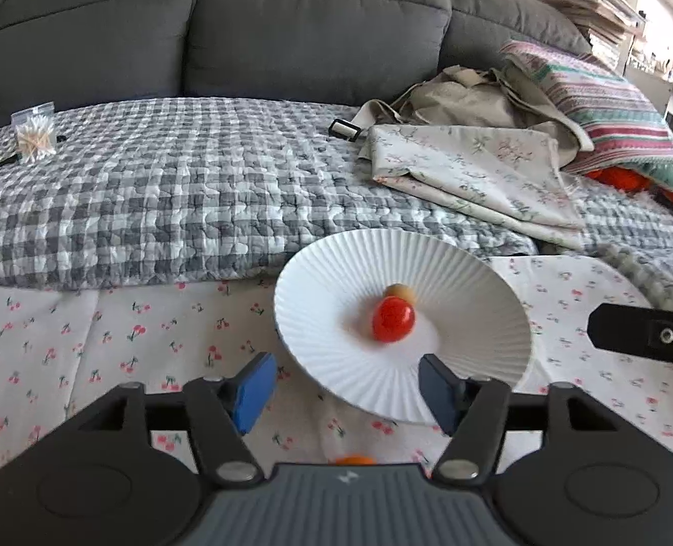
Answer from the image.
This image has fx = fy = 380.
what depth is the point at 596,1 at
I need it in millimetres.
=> The depth of the point at 596,1 is 690 millimetres.
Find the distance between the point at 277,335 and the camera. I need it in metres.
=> The range from the camera to the point at 277,335 is 0.307 metres.
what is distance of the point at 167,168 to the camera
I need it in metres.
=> In this image, the depth of the point at 167,168 is roughly 0.381 metres.
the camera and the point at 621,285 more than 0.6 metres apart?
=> No
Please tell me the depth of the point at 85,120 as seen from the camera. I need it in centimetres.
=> From where the picture was taken, the point at 85,120 is about 55.3 centimetres away.
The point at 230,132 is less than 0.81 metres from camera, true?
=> Yes
